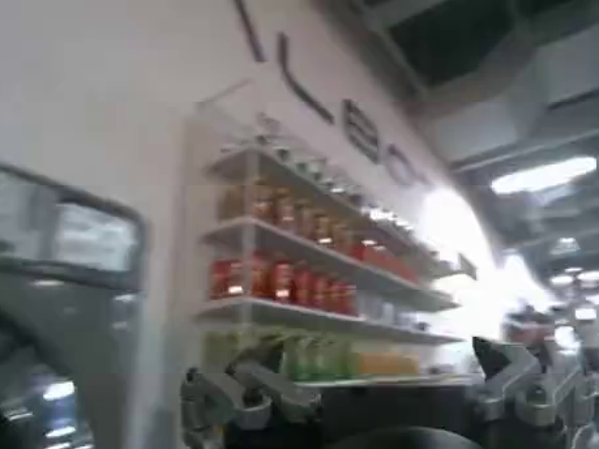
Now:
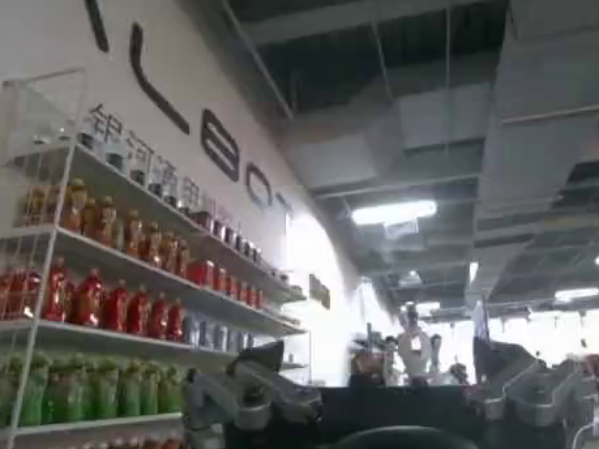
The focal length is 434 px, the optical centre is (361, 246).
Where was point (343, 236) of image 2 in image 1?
[486, 208]
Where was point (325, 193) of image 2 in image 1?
[464, 165]
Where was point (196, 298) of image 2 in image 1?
[360, 275]
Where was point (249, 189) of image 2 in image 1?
[391, 170]
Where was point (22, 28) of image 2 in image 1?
[202, 55]
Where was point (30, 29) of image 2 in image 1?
[207, 55]
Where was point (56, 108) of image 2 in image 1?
[234, 118]
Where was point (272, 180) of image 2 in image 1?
[411, 159]
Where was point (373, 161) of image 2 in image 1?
[515, 123]
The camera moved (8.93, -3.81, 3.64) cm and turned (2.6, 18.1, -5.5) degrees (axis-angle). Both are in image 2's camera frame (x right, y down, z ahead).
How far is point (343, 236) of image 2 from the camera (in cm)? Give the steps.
Same point in image 1: (486, 208)
Lens distortion: small
Without the rotation = (486, 208) rotated by (-2.6, -18.1, 5.5) degrees = (348, 234)
Parallax in x = 348 - 343 = 5 px, too small to triangulate
Depth: about 704.4 cm
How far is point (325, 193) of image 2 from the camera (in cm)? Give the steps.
Same point in image 1: (464, 165)
Lens distortion: small
Without the rotation = (464, 165) rotated by (-2.6, -18.1, 5.5) degrees = (331, 191)
Parallax in x = 331 - 325 = 6 px, too small to triangulate
Depth: about 573.6 cm
